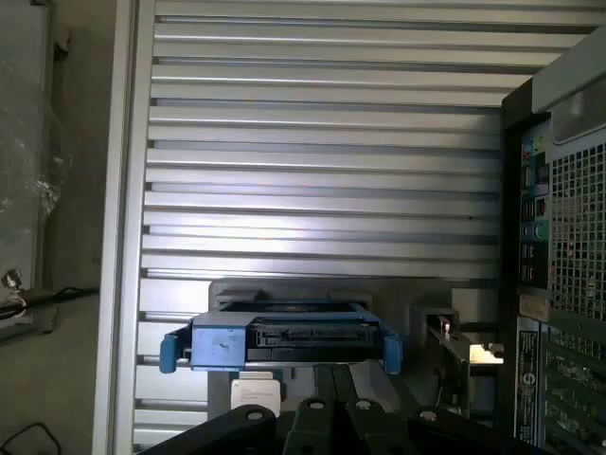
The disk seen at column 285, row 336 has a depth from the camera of seven inches.
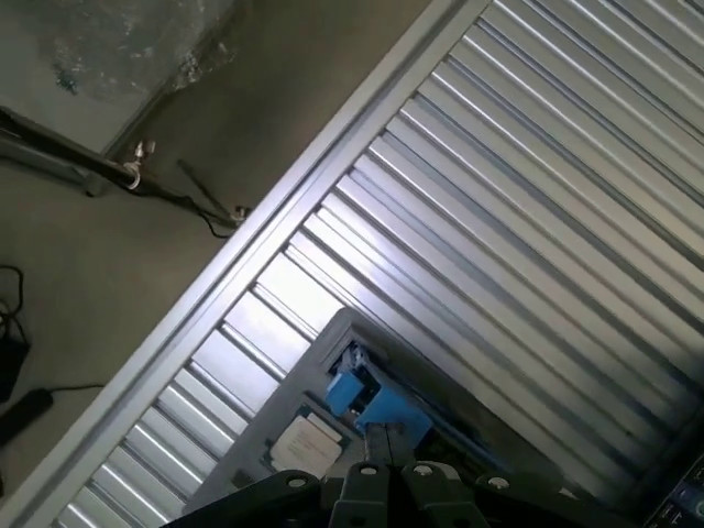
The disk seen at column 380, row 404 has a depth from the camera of seven inches.
